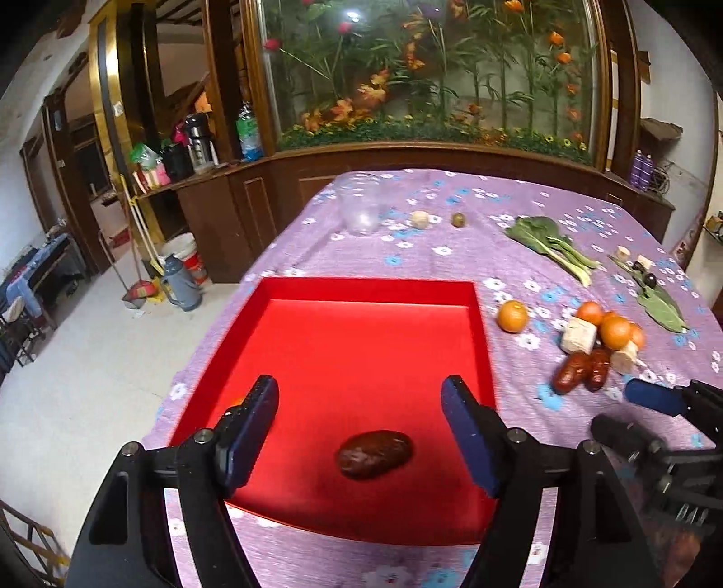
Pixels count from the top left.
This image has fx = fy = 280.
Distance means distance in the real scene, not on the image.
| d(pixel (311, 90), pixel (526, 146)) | 110.2 cm |
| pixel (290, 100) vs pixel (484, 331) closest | pixel (484, 331) |
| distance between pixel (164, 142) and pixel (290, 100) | 103.5 cm |
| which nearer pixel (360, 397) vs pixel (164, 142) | pixel (360, 397) |
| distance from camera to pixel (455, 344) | 24.9 cm |
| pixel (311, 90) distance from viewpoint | 106.2 cm |
